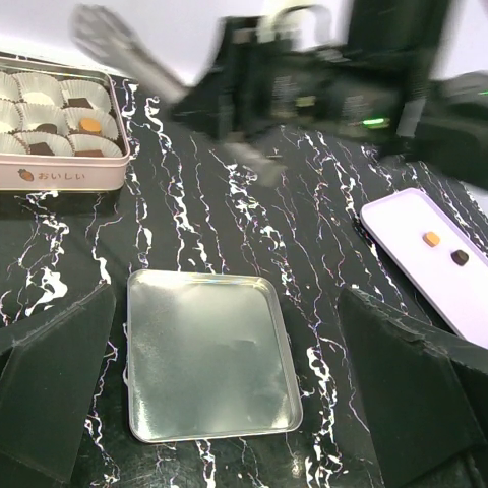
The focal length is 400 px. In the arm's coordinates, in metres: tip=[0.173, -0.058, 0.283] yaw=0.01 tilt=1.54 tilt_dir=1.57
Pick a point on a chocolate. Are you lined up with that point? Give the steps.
Chocolate: pixel (41, 149)
Going straight down, the gripper lands at: (119, 450)
Gap right in the image ≈ -0.159 m
Gap up in the image ≈ 0.318 m
Image right, in the arm's axes = (cos(yaw), sin(yaw)) = (cos(0.01), sin(0.01)) = (1.000, 0.010)
Image up, in the arm's axes = (-sin(yaw), cos(yaw)) = (-0.010, 1.000)
Move = gap right · image right + gap up · image up = -0.159 · (1.000, 0.010) + 0.318 · (-0.010, 1.000) = (-0.162, 0.316) m
Goal = tip + move = (0.173, -0.058) + (-0.162, 0.316) = (0.011, 0.258) m
Distance to move = √((-0.162)² + 0.316²) = 0.355 m
Lined up (within 0.02 m)? 0.355 ≥ 0.02, so no
